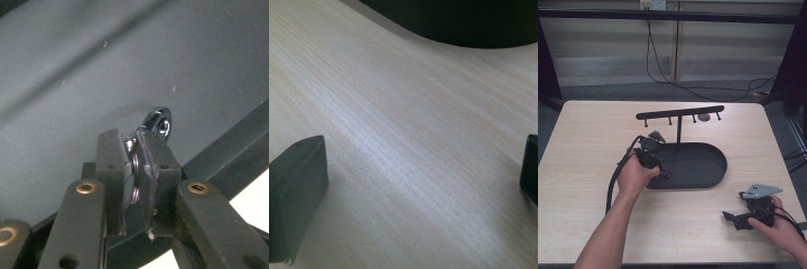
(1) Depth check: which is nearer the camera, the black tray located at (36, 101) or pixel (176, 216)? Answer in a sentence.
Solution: Pixel (176, 216) is closer to the camera.
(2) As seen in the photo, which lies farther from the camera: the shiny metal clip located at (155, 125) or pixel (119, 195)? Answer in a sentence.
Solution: The shiny metal clip located at (155, 125) is further.
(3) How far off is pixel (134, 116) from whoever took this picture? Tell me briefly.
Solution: About 14.4 centimeters from the camera.
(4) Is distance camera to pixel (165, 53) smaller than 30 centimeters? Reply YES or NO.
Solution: YES
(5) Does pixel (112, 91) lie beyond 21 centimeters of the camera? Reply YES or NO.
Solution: NO
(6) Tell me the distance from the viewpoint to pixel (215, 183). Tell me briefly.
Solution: Roughly 15.1 centimeters.
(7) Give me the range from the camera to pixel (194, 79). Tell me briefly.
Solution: Roughly 15.6 centimeters from the viewpoint.
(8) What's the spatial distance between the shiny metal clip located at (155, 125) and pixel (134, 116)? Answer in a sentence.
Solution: They're about 1.4 centimeters apart.
